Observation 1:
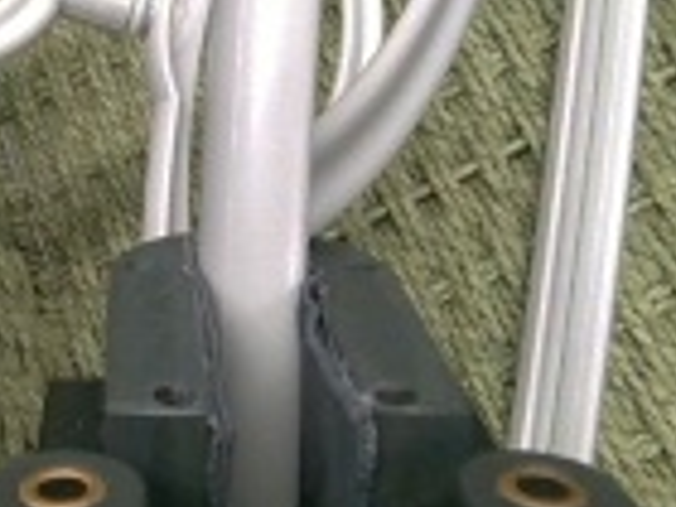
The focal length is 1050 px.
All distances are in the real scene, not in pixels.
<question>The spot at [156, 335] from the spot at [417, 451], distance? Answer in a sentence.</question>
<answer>The Euclidean distance from the spot at [156, 335] to the spot at [417, 451] measures 2.4 cm.</answer>
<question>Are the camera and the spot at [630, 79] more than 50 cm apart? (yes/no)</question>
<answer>No.</answer>
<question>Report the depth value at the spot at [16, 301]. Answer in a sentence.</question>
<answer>Looking through the camera, the spot at [16, 301] is about 24.7 cm away.</answer>
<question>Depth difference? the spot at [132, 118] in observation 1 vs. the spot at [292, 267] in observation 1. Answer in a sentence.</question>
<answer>Seen from the camera, the spot at [132, 118] in observation 1 lies further off than the spot at [292, 267] in observation 1 by about 18.3 cm.</answer>
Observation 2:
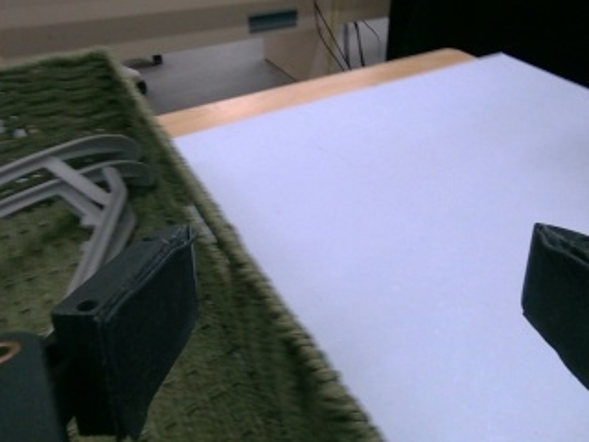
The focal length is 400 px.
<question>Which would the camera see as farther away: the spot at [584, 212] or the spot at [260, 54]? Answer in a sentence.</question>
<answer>Between the spot at [584, 212] and the spot at [260, 54], the more distant from the lens is the spot at [260, 54].</answer>
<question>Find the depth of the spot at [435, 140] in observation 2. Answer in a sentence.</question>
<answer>The picture puts the spot at [435, 140] in observation 2 at a depth of 44.4 cm.</answer>
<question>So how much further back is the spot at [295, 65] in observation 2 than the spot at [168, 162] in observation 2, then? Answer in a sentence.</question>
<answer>Relative to the spot at [168, 162] in observation 2, the spot at [295, 65] in observation 2 is further back by 174.6 cm.</answer>
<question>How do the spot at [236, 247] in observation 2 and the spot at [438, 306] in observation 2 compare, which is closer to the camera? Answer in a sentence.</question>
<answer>Depth-wise, of the spot at [236, 247] in observation 2 and the spot at [438, 306] in observation 2, the nearer is the spot at [236, 247] in observation 2.</answer>
